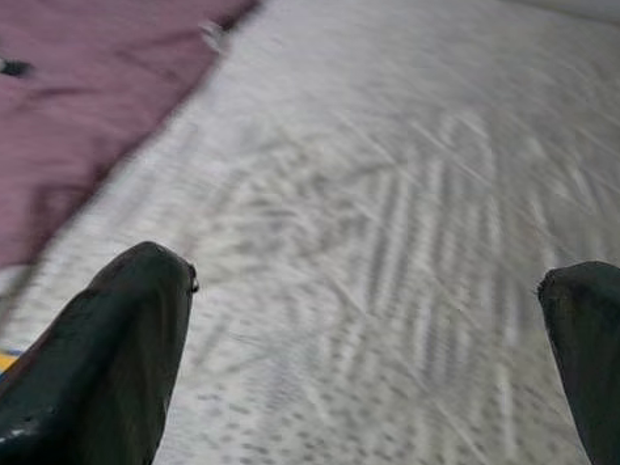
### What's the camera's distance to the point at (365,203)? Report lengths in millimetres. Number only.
665

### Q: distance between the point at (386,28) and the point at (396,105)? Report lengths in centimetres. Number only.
29.2

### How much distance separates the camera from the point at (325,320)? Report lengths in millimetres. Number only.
526

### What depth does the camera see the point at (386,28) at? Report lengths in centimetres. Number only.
106.3

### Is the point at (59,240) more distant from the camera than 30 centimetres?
yes

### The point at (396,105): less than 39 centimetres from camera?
no

